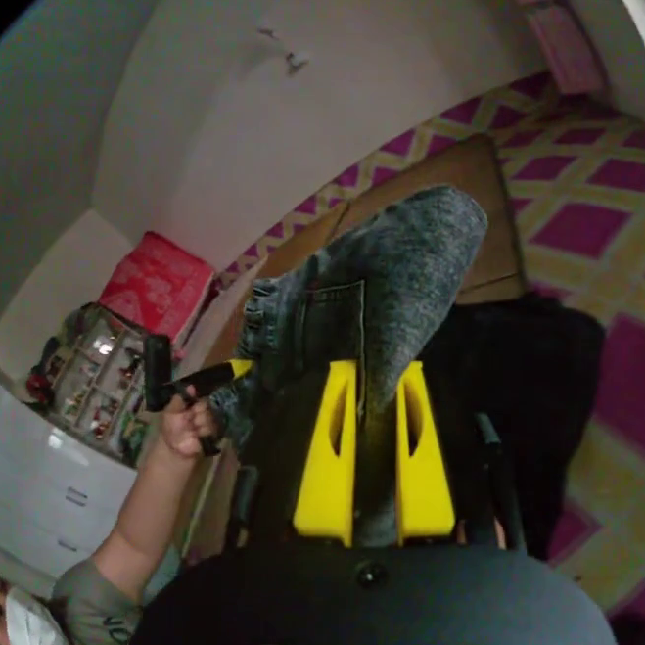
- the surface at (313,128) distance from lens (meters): 1.85
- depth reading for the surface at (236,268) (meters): 3.45
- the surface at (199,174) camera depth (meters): 2.49
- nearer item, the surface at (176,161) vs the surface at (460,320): surface at (460,320)
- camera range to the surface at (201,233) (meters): 3.15
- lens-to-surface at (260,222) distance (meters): 2.76
